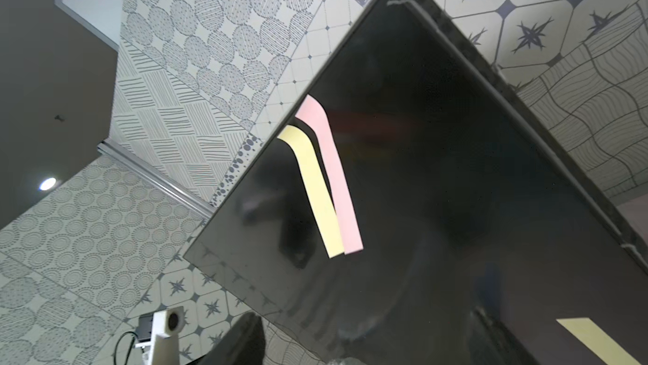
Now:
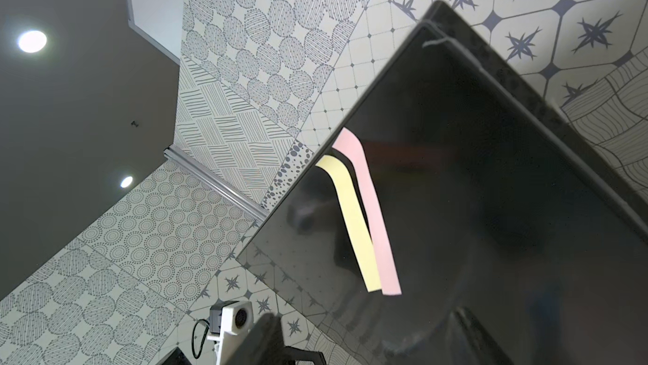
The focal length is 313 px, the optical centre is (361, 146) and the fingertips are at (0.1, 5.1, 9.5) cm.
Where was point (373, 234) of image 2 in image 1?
[336, 200]
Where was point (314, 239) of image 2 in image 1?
[261, 231]
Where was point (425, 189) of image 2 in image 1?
[386, 165]
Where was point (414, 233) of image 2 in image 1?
[374, 210]
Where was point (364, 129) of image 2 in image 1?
[328, 97]
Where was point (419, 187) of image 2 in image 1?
[380, 163]
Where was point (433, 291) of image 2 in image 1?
[389, 275]
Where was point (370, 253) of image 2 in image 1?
[332, 219]
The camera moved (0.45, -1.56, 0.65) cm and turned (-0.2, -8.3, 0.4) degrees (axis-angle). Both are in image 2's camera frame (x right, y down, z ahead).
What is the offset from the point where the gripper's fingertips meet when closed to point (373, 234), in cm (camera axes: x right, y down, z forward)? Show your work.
Same point in image 1: (336, 200)
Lens distortion: small
Corrected for the turn = (336, 200) rotated by (0.2, 8.3, -0.4) degrees = (382, 199)
Parallax in y = 199 - 234 = -35 px
Pixels from centre = 199 - 146 = 53 px
Depth = (focal length · move down - pixels from centre · move ahead) / parallax = (313 · (-1.56) - 53 · 0.65) / (-35) = (-488.28 - 34.45) / (-35) = -522.73 / (-35) = 14.9 cm
Right of the camera ≈ 0.6 cm
Down from the camera ≈ 3.9 cm
From the fingertips = (right, down, depth) - fingertips = (0.6, 3.9, 14.9) - (0.1, 5.1, 9.5) = (0.5, -1.2, 5.4) cm
Between the fingers? no
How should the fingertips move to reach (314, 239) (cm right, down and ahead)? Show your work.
Same point in image 1: (261, 231)
Lens distortion: small, but non-square pixels can throw off triangulation
Depth ≈ 28.0 cm
Right of the camera ≈ -4.2 cm
Down from the camera ≈ 7.7 cm
From the fingertips = (right, down, depth) - fingertips = (-4.2, 7.7, 28.0) - (0.1, 5.1, 9.5) = (-4.3, 2.6, 18.5) cm
Between the fingers? no
